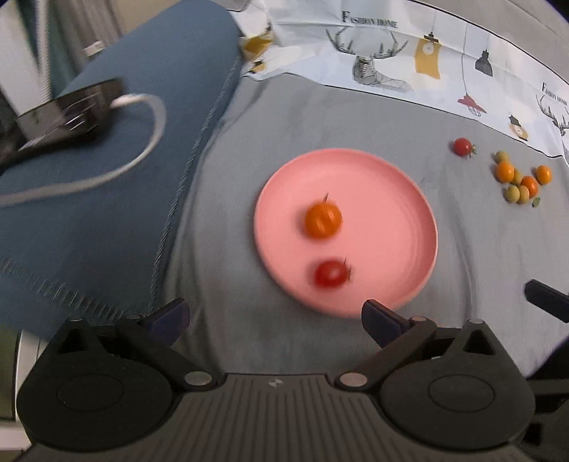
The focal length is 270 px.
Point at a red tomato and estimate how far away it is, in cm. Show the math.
Pixel: (333, 273)
Opposite edges: (314, 273), (349, 273)
Size in the image = 349 − 314 = 35 px
Actual size ≈ 3.3 cm
Distance = focal length × actual size ÷ size in the image = 270 × 3.3 ÷ 35 = 25.5 cm
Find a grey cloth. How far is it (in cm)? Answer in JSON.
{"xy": [494, 246], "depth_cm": 26.6}
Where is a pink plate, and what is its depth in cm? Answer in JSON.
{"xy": [388, 239], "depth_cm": 27.4}
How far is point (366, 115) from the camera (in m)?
0.381
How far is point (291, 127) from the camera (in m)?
0.359
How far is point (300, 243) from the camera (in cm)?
27.6
